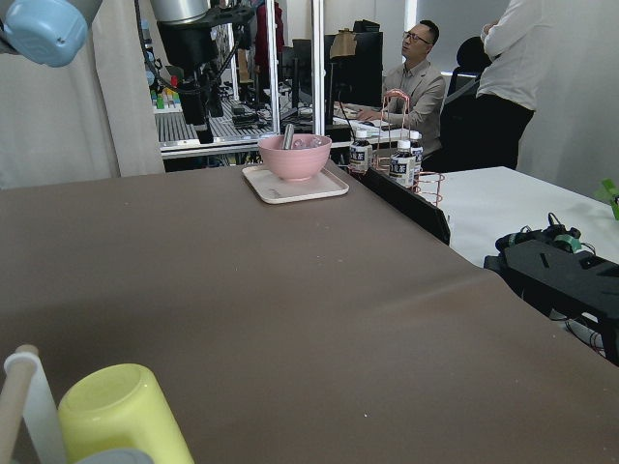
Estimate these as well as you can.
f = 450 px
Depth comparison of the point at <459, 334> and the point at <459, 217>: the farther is the point at <459, 217>.
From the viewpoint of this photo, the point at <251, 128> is two hundred seven centimetres away.
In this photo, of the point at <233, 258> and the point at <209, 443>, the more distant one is the point at <233, 258>.
